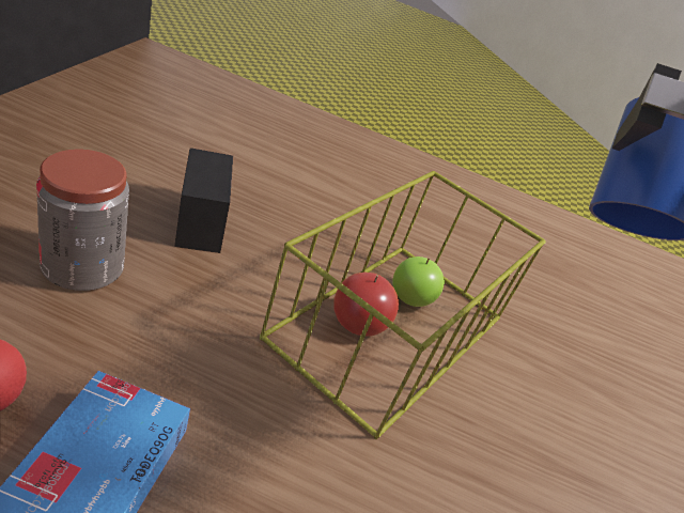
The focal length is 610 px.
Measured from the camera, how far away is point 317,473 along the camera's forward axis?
571mm

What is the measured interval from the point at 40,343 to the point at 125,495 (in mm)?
208

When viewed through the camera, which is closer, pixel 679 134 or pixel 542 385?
pixel 679 134

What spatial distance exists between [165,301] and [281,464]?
0.771ft

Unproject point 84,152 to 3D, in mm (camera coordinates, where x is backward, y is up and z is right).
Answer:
(-638, 109, -270)

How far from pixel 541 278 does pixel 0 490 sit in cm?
75.4

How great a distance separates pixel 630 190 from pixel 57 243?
0.537 m

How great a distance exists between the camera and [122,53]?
1.144m

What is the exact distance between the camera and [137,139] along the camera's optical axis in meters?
0.931

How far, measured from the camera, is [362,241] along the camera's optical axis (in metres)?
0.884

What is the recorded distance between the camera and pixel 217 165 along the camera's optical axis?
784 millimetres

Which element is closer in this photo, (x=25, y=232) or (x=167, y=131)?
(x=25, y=232)

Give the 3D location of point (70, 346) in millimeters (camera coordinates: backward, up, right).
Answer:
(-606, -90, -271)

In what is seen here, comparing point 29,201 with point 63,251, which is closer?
point 63,251

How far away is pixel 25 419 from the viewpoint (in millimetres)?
535

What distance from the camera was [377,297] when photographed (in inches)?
27.12

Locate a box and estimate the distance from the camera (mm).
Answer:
(204, 201), 724 mm

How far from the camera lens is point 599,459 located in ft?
2.231

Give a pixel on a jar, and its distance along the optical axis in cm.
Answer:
[81,218], 60.0 cm
